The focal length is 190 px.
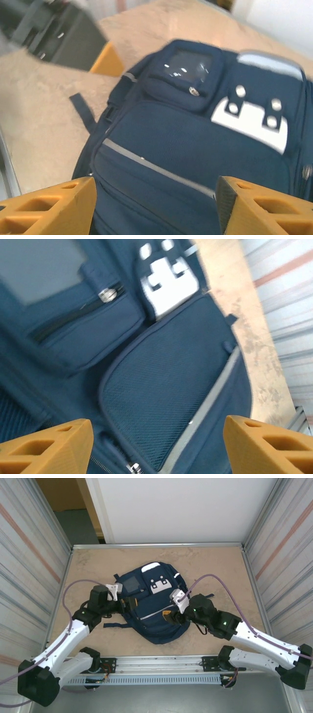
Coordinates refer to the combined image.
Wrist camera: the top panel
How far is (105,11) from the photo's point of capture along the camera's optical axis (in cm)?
65.6

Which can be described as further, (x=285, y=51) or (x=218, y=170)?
(x=285, y=51)

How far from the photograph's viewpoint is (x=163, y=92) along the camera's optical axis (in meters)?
0.33

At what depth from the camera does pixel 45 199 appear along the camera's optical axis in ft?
0.23

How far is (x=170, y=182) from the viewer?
0.23 metres

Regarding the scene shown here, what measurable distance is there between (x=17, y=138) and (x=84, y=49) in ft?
0.99

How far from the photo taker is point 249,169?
9.81 inches

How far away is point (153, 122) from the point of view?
0.952 ft

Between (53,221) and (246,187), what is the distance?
0.07 metres

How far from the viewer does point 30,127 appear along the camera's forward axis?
39.1cm

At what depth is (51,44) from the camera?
0.18 metres

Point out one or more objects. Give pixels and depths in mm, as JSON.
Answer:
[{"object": "striped pocket", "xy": [161, 167], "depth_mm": 249}]

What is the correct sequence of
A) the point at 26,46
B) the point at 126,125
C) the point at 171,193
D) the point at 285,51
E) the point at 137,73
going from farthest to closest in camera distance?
the point at 285,51, the point at 137,73, the point at 126,125, the point at 171,193, the point at 26,46

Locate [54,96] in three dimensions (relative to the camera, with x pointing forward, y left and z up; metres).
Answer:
(0.439, 0.231, 0.046)

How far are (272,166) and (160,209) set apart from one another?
0.16 m

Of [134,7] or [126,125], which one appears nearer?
[126,125]

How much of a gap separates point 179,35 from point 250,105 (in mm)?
351

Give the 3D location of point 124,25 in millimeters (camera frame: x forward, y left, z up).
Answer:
(611, 98, 290)
